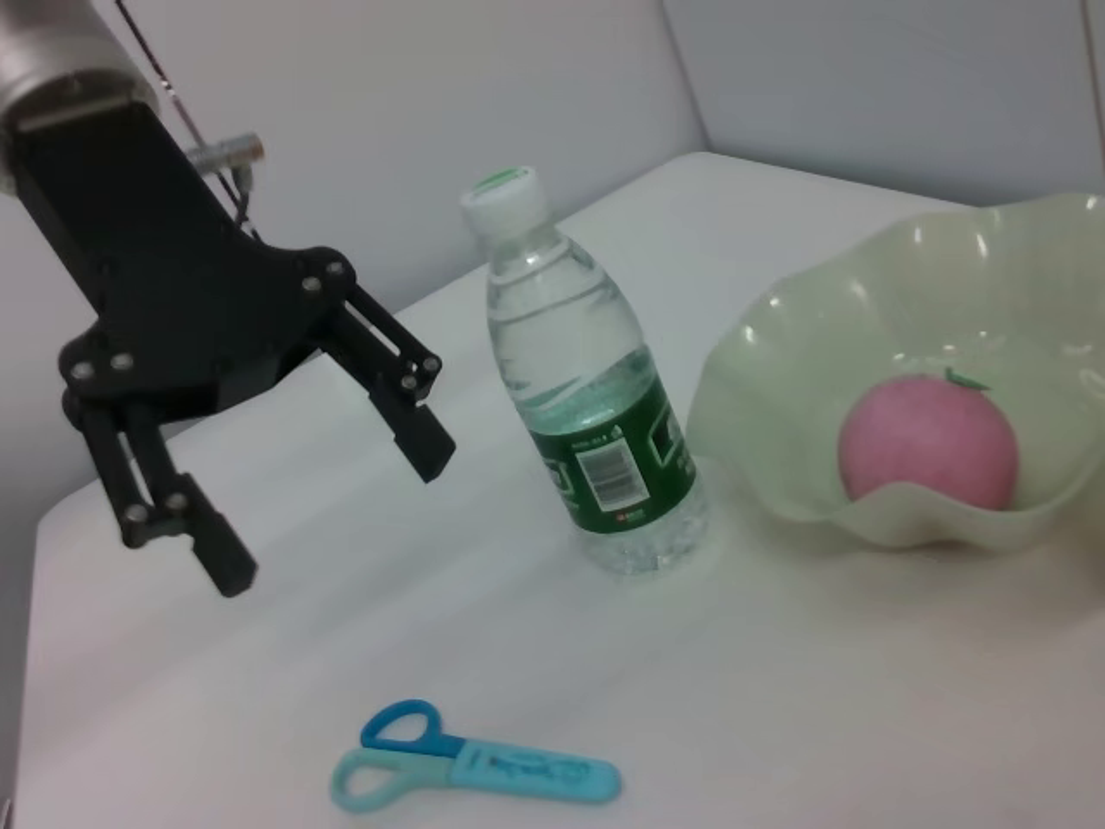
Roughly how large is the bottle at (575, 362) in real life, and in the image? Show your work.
Real span ≈ 17.8 cm
Edges: (486, 180), (673, 562)
Span in pixels = √((673 - 486)² + (562 - 180)²) = 425 px
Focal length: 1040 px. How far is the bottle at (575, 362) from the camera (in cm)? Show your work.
Distance from the camera = focal length · real span / span in pixels = 1040 · 17.8 / 425 = 43.6 cm
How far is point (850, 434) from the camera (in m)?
0.40
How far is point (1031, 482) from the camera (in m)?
0.41
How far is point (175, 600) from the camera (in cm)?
59.4
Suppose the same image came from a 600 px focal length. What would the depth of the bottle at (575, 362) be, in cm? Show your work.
Distance from the camera = focal length · real span / span in pixels = 600 · 17.8 / 425 = 25.1 cm
